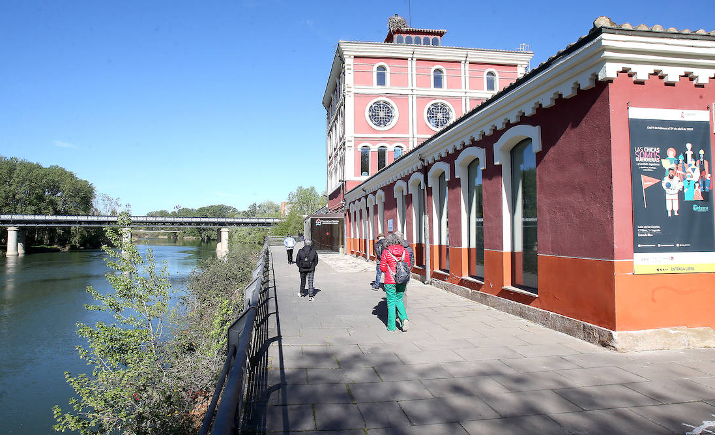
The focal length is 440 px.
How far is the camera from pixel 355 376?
15.8 feet

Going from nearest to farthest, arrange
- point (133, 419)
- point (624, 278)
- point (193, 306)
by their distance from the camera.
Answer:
point (624, 278) → point (133, 419) → point (193, 306)

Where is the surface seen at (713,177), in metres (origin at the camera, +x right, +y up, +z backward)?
(4.76, 0.55, -6.07)

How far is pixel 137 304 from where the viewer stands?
10.6m

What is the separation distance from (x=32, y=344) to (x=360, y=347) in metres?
16.3

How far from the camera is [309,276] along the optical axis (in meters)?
11.0

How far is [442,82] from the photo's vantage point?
3412cm

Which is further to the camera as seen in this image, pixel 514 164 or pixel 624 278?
pixel 514 164

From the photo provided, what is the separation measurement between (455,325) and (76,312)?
21.4 m

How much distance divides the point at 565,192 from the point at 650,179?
1100 millimetres

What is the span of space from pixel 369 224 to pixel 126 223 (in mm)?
12261

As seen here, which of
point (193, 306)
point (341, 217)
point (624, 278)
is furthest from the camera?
point (341, 217)

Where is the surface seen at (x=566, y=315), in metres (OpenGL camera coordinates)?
(3.10, -1.46, -6.69)

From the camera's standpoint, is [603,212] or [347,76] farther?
[347,76]

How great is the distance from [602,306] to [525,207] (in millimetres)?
2605

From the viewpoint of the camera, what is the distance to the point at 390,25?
37.5 m

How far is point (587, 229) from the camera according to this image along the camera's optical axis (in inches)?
246

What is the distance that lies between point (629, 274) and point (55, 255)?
2669 inches

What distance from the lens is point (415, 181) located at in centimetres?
1452

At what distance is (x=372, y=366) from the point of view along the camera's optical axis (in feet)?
16.9

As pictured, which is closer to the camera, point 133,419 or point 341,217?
point 133,419

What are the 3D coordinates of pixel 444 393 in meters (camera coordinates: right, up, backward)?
(0.83, -1.69, -4.30)

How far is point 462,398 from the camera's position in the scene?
13.7ft
